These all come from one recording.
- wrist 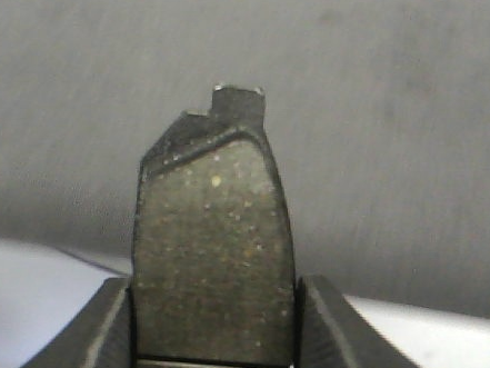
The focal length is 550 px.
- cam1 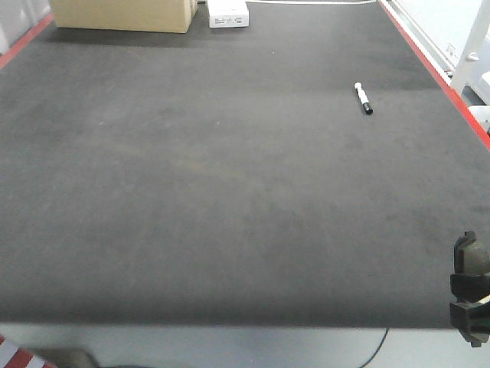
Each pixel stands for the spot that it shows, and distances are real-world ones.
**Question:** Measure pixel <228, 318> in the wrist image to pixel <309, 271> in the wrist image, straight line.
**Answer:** approximately 176 mm

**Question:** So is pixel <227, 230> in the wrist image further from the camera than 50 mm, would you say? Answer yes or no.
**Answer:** yes

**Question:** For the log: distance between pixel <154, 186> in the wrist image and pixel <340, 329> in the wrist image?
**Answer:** approximately 43 mm

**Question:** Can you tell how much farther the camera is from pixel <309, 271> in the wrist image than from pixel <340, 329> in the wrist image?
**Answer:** approximately 189 mm

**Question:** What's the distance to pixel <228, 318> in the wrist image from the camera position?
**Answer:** approximately 111 mm

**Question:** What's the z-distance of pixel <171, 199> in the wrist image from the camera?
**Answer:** approximately 106 mm

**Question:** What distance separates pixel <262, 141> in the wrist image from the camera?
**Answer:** approximately 110 mm

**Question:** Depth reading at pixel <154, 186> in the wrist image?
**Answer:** approximately 105 mm

